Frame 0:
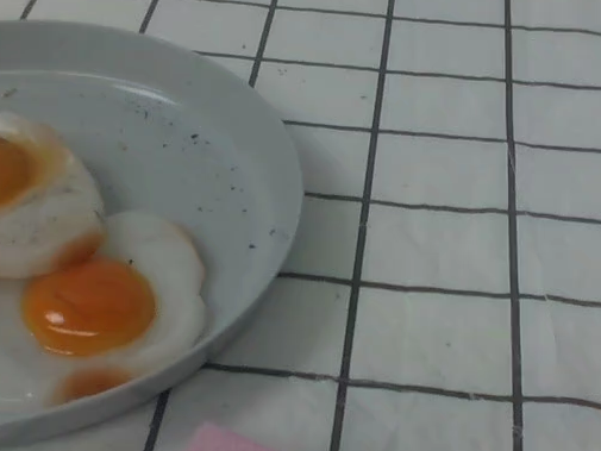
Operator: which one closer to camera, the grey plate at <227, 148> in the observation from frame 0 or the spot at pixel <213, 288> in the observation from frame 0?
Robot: It's the spot at pixel <213, 288> in the observation from frame 0.
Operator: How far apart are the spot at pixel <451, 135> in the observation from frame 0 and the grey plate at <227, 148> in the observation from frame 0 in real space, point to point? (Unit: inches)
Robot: My estimate is 3.1 inches.
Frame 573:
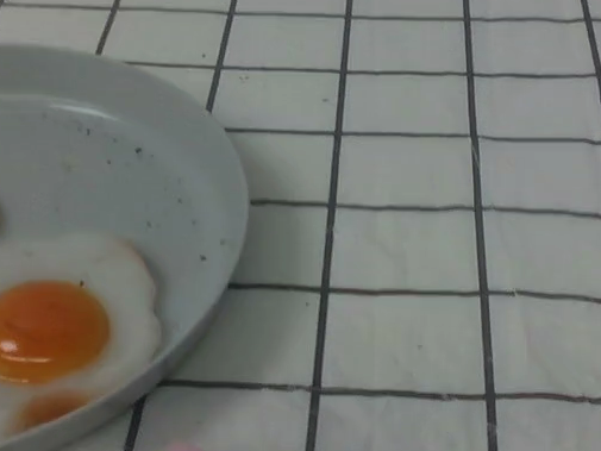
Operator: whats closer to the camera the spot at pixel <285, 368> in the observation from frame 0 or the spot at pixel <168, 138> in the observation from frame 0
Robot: The spot at pixel <285, 368> in the observation from frame 0 is nearer the lens.
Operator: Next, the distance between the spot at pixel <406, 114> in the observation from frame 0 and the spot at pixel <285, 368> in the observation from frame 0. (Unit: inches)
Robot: Estimated: 5.2 inches.
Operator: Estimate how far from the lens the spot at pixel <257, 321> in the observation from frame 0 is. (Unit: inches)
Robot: Maybe 12.3 inches.
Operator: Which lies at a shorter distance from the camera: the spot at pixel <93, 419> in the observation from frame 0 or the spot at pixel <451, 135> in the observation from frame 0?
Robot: The spot at pixel <93, 419> in the observation from frame 0 is closest.
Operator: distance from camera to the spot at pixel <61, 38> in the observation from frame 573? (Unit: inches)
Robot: It's about 17.2 inches away.
